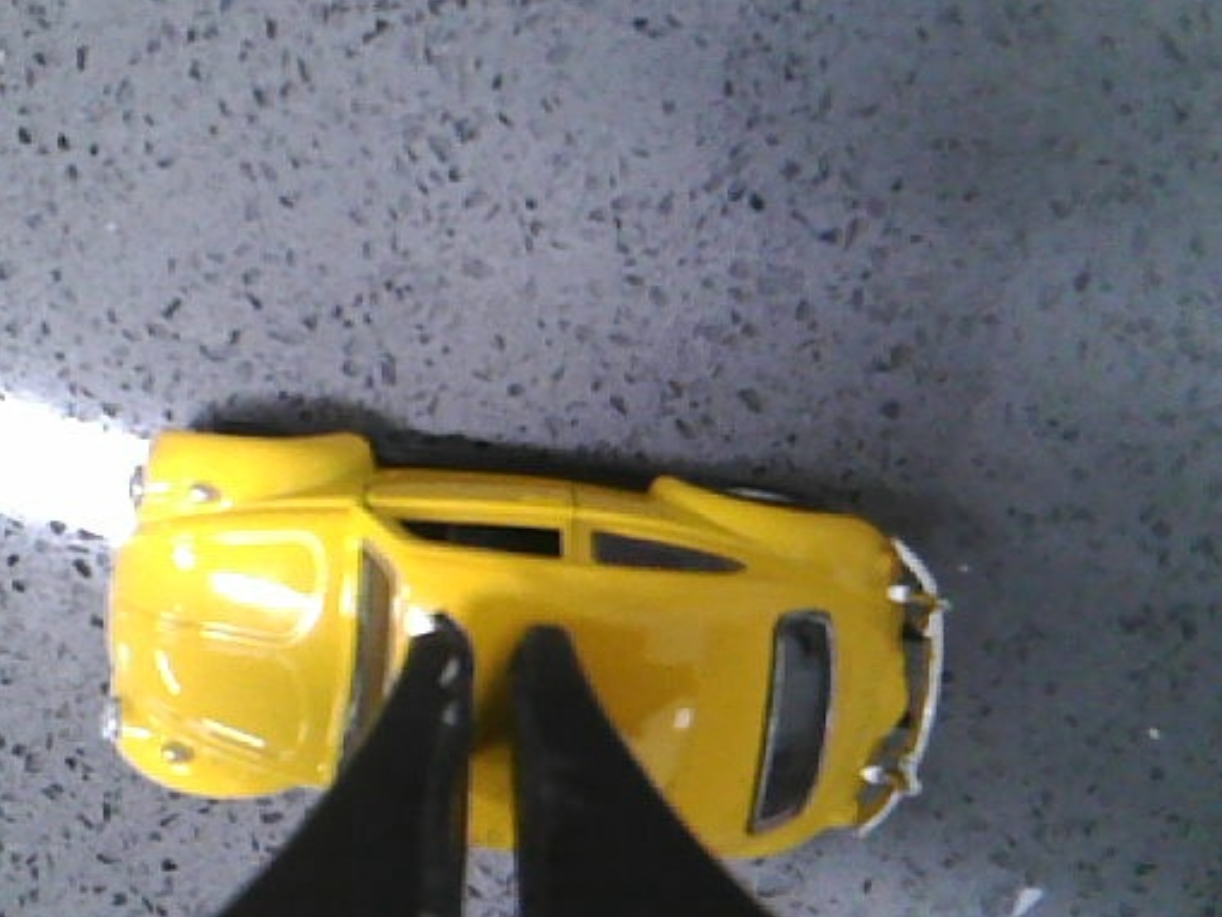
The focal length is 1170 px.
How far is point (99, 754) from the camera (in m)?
0.172
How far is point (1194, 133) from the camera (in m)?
0.162
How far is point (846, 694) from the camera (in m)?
0.141
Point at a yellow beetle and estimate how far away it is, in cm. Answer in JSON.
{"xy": [759, 637], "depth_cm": 13.5}
